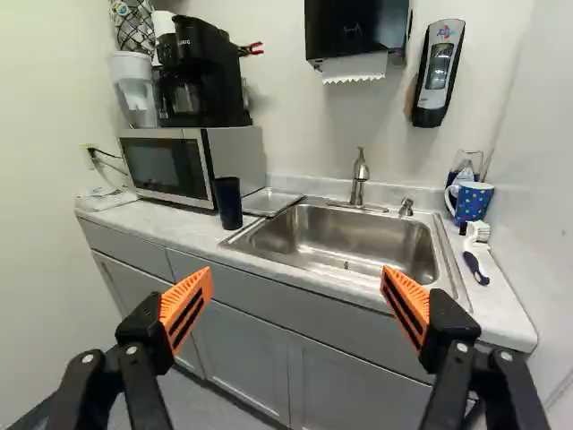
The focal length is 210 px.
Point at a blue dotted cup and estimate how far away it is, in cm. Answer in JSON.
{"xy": [474, 194], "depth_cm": 60.8}
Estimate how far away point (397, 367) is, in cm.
44.4
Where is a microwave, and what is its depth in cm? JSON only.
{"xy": [174, 163], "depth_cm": 76.4}
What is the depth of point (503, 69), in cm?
59.6
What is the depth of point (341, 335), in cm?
48.1
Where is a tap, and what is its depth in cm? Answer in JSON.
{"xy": [361, 169], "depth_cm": 63.7}
